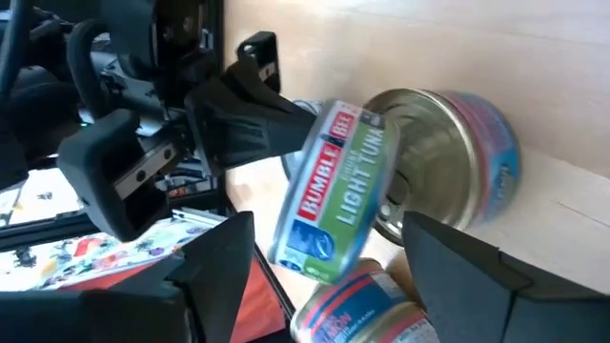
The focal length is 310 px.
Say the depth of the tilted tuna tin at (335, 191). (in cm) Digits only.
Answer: 11.8
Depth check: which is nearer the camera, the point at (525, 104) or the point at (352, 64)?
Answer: point at (525, 104)
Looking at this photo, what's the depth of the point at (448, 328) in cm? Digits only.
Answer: 8.4
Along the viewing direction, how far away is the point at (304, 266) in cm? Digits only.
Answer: 12.2
